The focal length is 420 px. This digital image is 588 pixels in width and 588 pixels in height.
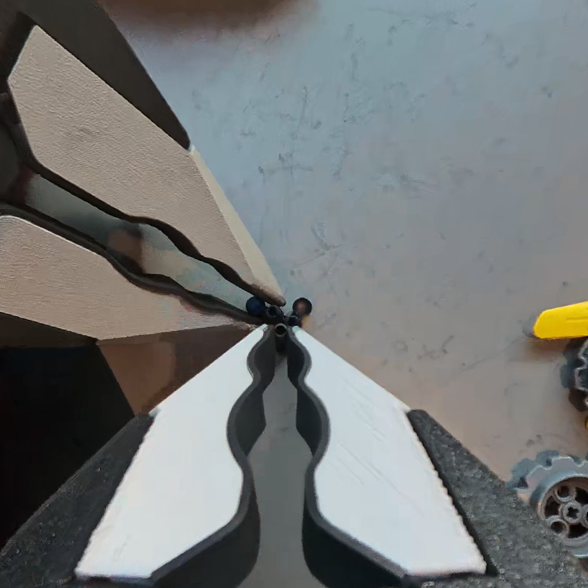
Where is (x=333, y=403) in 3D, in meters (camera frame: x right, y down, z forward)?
(0.009, 0.027, 0.096)

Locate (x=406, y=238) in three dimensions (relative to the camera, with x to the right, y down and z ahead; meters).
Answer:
(0.045, -0.019, 0.176)

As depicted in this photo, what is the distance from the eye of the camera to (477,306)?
171 mm

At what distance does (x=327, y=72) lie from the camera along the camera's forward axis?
7.48 inches

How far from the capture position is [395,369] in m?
0.166

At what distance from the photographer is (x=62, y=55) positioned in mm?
104

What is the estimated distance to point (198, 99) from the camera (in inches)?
7.38

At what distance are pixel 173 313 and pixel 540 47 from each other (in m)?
0.179

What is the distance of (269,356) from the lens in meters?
0.124

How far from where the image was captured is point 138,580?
0.055 metres

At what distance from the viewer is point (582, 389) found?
156 mm

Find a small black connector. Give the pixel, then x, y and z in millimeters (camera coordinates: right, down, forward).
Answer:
[279,317], at (-5, 10, 156)
